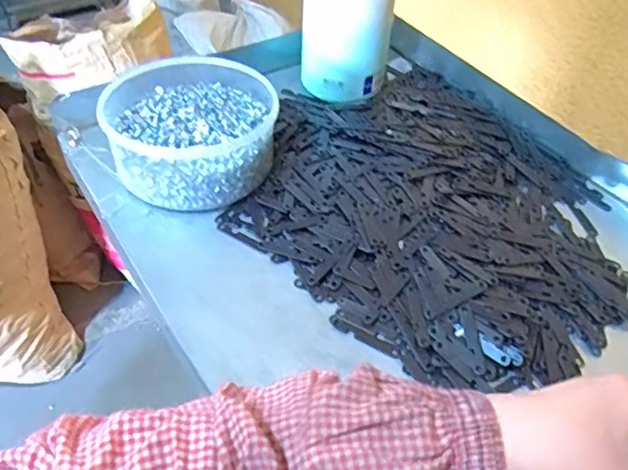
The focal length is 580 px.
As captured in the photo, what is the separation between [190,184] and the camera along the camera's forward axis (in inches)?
18.79

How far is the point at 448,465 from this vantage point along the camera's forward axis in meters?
0.266

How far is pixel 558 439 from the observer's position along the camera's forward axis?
27.4 centimetres

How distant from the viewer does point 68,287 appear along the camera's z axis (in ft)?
4.868

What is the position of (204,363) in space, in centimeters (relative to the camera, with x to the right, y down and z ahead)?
(-7.5, 8.8, 39.7)

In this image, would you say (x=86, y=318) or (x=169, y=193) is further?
(x=86, y=318)

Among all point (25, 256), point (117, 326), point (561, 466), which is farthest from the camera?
point (117, 326)

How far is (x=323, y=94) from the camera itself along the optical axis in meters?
0.622

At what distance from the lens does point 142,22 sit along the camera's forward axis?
48.29 inches

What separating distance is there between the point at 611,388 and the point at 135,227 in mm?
371

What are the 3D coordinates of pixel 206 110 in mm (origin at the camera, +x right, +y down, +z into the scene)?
(-98, -113, 529)

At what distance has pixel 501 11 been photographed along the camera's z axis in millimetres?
1480

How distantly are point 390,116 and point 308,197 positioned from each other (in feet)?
0.483

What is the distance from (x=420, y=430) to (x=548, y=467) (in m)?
0.062

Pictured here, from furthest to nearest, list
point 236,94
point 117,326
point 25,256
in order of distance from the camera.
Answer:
point 117,326 > point 25,256 > point 236,94

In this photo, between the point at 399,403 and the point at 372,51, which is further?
the point at 372,51

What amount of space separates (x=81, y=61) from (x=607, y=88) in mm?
1122

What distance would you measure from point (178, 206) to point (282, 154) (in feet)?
0.378

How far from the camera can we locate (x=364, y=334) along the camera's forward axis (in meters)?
0.412

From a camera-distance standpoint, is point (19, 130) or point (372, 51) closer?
point (372, 51)

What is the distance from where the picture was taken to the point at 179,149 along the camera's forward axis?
19.33 inches

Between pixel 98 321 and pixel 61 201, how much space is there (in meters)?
0.337

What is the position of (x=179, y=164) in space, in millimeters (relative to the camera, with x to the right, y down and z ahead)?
(-111, -58, 479)
